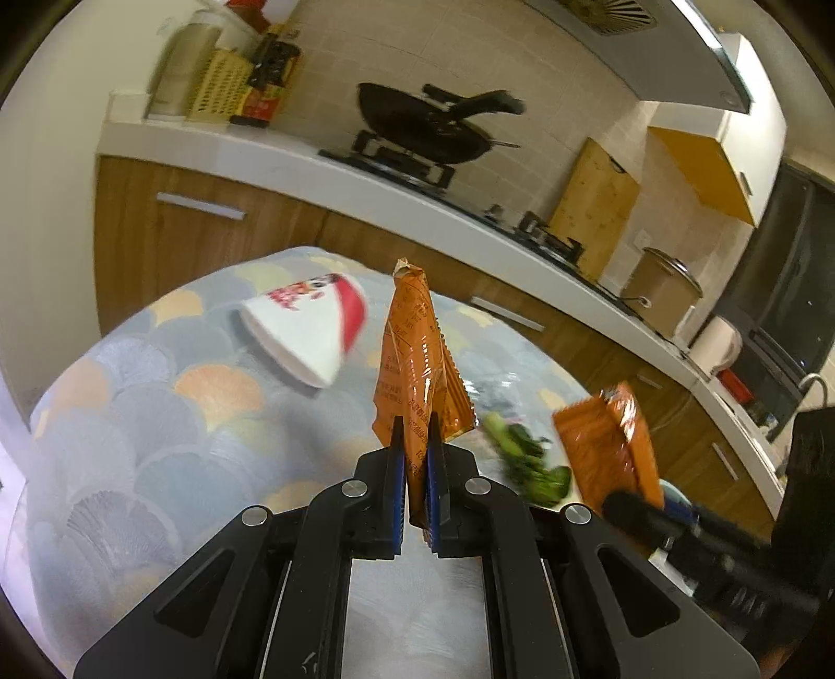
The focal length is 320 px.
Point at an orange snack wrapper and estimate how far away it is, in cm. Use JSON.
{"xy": [415, 360], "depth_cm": 11.1}
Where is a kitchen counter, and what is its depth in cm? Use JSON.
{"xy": [365, 183], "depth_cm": 34.1}
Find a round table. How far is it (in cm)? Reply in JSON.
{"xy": [156, 444], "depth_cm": 11.7}
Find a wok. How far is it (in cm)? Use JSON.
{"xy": [433, 125], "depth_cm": 45.6}
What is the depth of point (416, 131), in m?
0.48
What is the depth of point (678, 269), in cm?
73.6
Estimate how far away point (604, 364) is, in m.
0.60
